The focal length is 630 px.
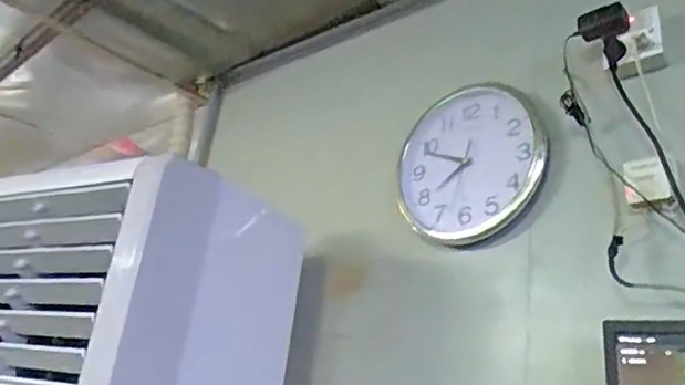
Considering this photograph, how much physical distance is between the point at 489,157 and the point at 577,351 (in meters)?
0.333

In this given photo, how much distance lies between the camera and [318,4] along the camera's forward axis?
1.280 meters

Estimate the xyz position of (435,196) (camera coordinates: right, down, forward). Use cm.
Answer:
(16.2, 0.7, 109.6)

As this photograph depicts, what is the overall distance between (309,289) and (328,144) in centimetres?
57.2

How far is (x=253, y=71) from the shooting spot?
156.3 cm

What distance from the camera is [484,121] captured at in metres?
1.069

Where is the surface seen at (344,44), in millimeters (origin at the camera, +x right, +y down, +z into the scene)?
(5, -334, 1414)

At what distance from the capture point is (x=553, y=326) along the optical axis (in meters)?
0.920

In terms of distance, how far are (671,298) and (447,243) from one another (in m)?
0.365

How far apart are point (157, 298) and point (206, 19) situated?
61.2 cm

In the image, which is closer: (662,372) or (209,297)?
(662,372)

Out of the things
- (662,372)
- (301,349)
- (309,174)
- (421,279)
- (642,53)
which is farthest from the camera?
(309,174)

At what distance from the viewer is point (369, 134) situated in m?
1.716

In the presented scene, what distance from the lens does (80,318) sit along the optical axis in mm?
884

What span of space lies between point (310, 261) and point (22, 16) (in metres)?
0.820

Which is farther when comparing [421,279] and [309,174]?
[309,174]

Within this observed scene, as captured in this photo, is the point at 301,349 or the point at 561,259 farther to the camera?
the point at 301,349

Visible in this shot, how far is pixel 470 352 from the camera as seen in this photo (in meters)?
1.027

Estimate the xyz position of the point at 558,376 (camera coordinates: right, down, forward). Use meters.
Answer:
(0.306, 0.261, 0.895)

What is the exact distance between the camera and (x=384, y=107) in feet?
5.250

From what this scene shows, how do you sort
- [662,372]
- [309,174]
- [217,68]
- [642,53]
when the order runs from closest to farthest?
[662,372] < [642,53] < [217,68] < [309,174]

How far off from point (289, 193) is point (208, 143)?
0.271 meters

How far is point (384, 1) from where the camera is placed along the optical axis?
1.288 m
